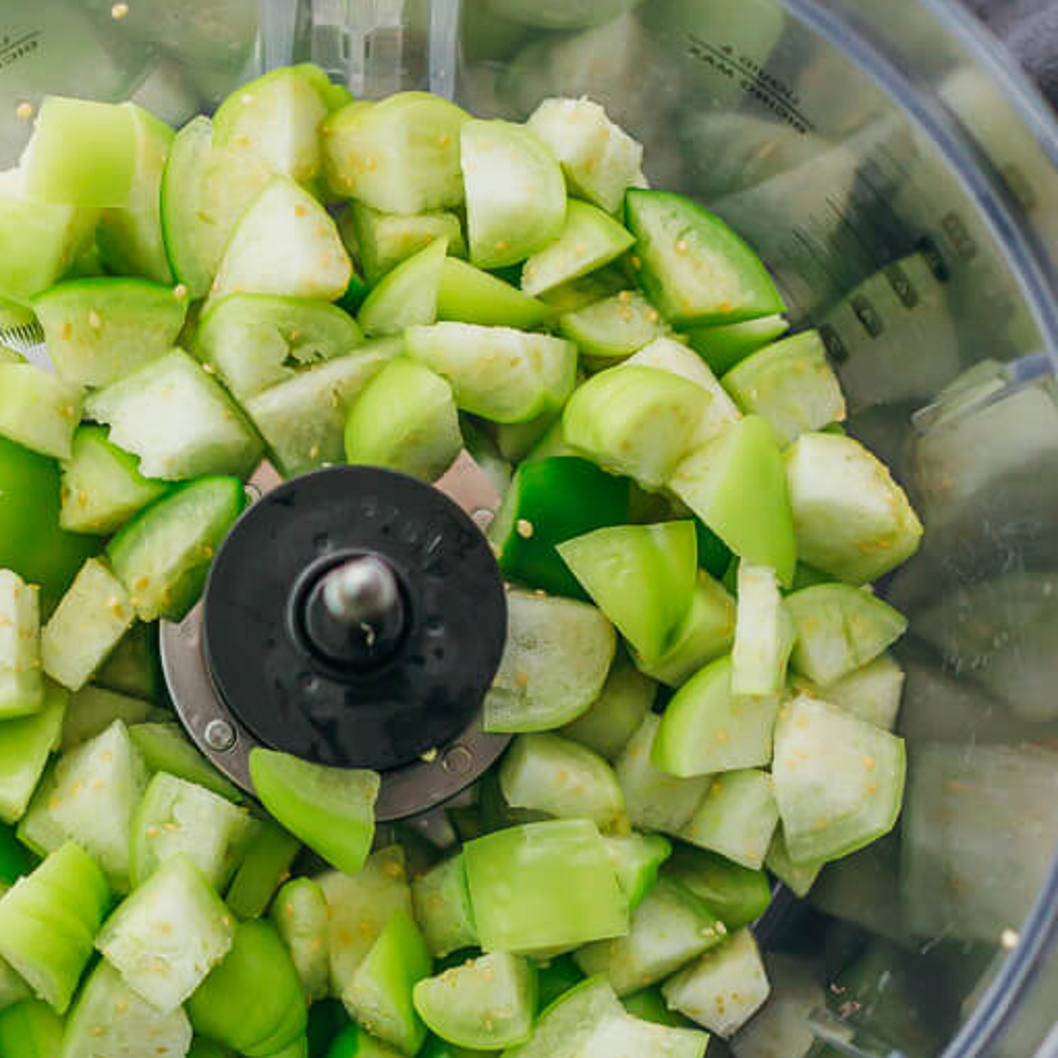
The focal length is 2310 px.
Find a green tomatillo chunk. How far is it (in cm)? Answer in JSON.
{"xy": [544, 888], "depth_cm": 39.3}
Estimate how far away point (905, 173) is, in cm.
41.8
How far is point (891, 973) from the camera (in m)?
0.417
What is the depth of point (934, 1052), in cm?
39.7
